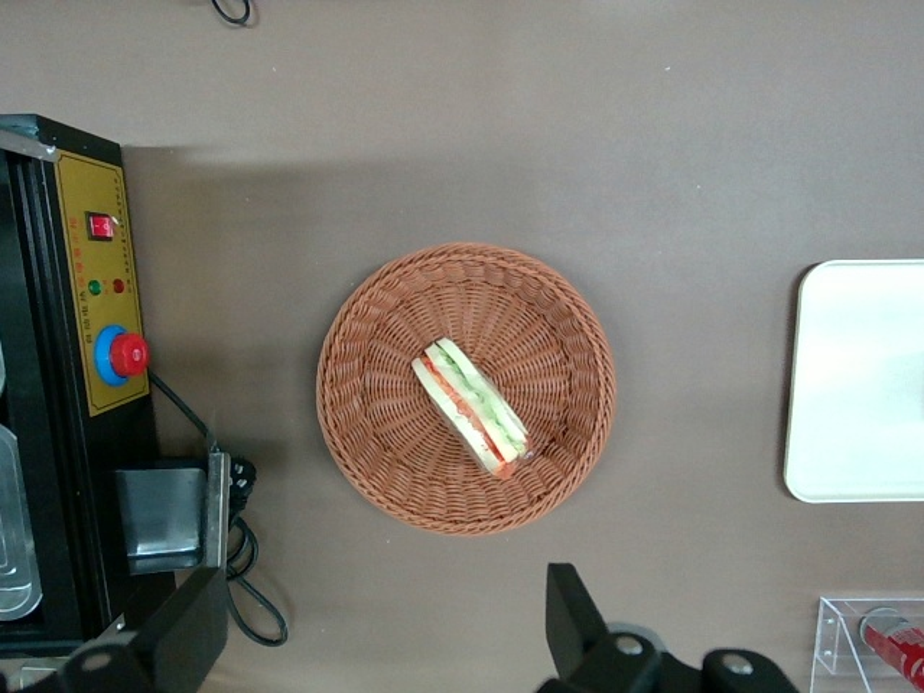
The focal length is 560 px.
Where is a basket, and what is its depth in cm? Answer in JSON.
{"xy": [376, 433], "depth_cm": 59.5}
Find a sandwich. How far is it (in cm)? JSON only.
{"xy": [471, 407], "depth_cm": 51.2}
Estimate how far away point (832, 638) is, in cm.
64.6
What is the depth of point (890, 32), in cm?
54.9
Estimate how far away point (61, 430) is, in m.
0.456
